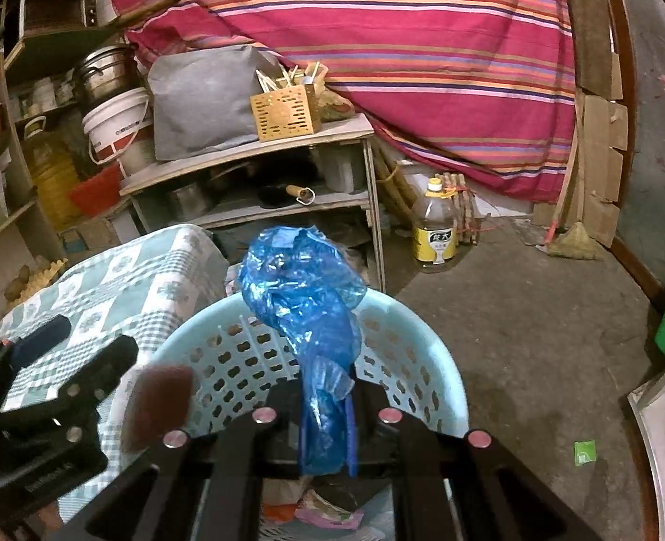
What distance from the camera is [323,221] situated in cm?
105.8

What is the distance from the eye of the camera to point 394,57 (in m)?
0.78

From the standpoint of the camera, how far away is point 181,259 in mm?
401

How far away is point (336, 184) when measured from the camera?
800 millimetres

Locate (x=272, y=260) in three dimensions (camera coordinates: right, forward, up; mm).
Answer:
(-28, 134, 5)

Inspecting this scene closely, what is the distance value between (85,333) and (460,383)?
1.472ft

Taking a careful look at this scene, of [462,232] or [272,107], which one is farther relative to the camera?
[462,232]

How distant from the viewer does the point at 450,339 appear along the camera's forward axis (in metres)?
0.79

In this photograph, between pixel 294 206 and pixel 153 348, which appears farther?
pixel 294 206

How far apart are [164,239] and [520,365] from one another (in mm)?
910

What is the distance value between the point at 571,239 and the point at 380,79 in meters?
1.02

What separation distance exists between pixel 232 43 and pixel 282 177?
56.2 centimetres

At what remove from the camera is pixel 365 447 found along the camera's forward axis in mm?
68

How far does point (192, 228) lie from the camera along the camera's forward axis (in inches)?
19.33

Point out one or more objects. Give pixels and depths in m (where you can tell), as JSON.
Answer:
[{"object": "grey bag", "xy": [206, 105], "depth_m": 0.672}, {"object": "crumpled blue plastic bag", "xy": [301, 285], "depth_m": 0.124}, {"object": "big red striped cloth", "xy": [396, 57], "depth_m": 0.781}, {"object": "small green scrap", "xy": [585, 452]}, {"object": "yellow label", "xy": [436, 228], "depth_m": 0.943}, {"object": "wooden shelf", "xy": [249, 162]}]

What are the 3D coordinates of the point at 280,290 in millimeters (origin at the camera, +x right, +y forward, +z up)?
(-22, 124, -9)

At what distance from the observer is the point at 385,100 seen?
0.88 m

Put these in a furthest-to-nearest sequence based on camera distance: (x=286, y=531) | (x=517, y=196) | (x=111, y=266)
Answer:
(x=517, y=196), (x=111, y=266), (x=286, y=531)
